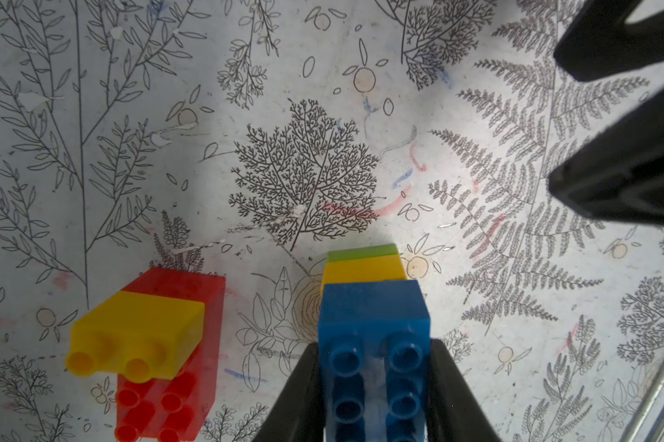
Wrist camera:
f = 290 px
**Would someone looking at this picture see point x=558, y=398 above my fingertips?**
no

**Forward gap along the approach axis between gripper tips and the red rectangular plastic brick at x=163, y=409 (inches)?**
0.2 in

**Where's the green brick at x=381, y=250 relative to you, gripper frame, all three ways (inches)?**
0.2 in to the right, 0.4 in up, 1.6 in forward

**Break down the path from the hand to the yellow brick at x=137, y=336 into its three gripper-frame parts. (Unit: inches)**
2.9 in to the left, 0.3 in up, 0.0 in back

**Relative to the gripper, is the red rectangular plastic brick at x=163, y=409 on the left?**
yes

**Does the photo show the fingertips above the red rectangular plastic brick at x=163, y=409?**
yes

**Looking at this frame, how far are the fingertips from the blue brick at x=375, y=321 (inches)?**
0.9 in

